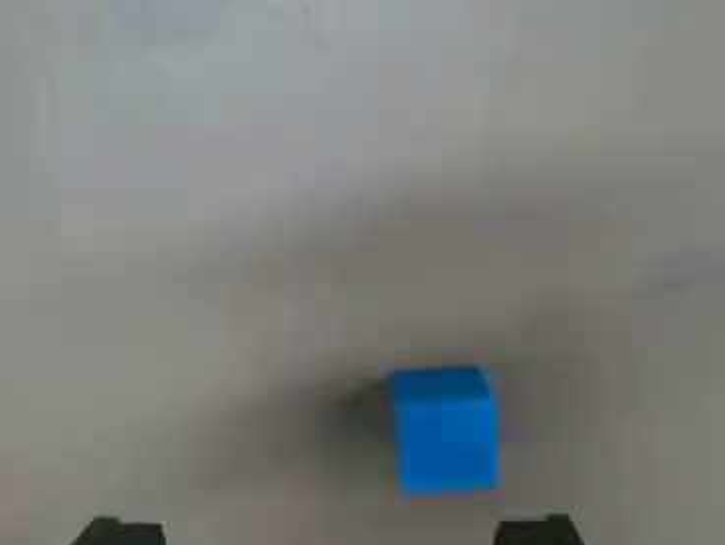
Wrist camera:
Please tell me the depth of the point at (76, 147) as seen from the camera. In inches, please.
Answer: It's about 11.2 in away.
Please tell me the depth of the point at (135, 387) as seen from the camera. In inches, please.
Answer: It's about 12.0 in away.
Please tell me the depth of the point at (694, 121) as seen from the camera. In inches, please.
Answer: It's about 11.2 in away.
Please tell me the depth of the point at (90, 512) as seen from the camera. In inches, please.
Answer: It's about 12.4 in away.
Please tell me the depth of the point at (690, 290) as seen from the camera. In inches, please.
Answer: It's about 11.8 in away.
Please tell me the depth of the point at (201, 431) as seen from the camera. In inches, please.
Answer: It's about 12.2 in away.
